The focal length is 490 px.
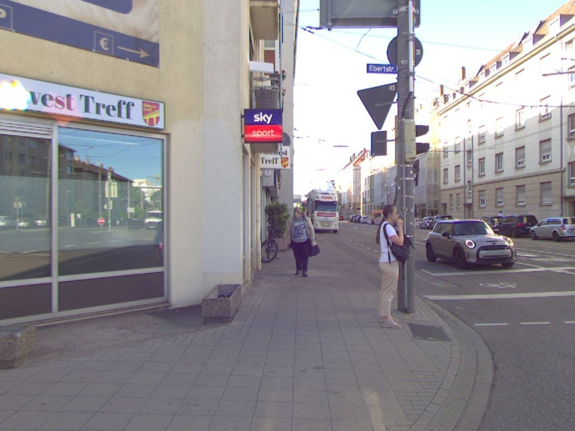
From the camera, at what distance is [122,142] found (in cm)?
758

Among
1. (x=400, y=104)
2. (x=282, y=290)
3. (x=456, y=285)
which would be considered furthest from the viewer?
(x=456, y=285)

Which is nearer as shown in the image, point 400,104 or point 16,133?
point 16,133

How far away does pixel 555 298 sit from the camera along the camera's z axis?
8955 mm

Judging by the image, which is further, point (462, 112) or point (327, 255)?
point (462, 112)

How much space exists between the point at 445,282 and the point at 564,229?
21.9 meters

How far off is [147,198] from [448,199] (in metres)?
58.0

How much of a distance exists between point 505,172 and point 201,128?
1707 inches

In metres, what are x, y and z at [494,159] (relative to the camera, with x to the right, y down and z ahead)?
(20.27, -5.28, 47.72)

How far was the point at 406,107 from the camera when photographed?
25.5 feet

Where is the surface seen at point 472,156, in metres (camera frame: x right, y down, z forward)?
(20.27, -6.18, 53.30)

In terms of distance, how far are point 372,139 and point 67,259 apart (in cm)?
509

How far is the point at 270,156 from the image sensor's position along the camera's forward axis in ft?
43.8

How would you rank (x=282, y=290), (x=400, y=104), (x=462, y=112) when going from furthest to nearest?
(x=462, y=112)
(x=282, y=290)
(x=400, y=104)

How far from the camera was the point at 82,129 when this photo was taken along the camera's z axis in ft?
22.5

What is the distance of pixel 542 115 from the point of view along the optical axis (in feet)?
127

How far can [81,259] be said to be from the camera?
6844 millimetres

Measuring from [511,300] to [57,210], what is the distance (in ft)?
25.0

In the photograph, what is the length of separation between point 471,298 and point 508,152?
131ft

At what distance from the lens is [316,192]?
4535cm

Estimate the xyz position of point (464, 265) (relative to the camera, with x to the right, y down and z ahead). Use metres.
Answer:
(5.35, 1.45, 14.74)

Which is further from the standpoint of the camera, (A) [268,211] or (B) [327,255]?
(A) [268,211]

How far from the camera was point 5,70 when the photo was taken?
6094mm
